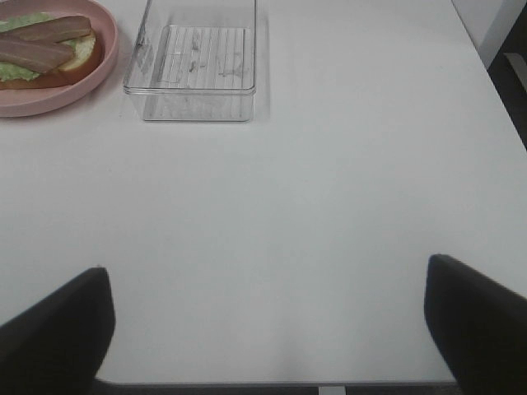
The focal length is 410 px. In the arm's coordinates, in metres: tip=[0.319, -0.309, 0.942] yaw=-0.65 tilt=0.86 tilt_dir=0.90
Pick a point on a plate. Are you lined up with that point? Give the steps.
Plate: pixel (17, 102)
Where the gripper would land if it went straight down: (252, 362)
Offset right in the image: about -0.256 m
Offset up in the image: about 0.267 m
Image right, in the arm's axes = (cos(yaw), sin(yaw)) = (cos(-0.65), sin(-0.65)) = (0.796, -0.605)
Image up, in the arm's axes = (-sin(yaw), cos(yaw)) = (0.605, 0.796)
Move = offset right * image right + offset up * image up = -0.256 * (0.796, -0.605) + 0.267 * (0.605, 0.796) = (-0.042, 0.367) m
Goal = tip + move = (0.319, -0.309) + (-0.042, 0.367) = (0.277, 0.058) m
Distance to move = sqrt((-0.042)^2 + 0.367^2) = 0.369 m
Lined up (within 0.02 m)? 0.369 >= 0.02, so no
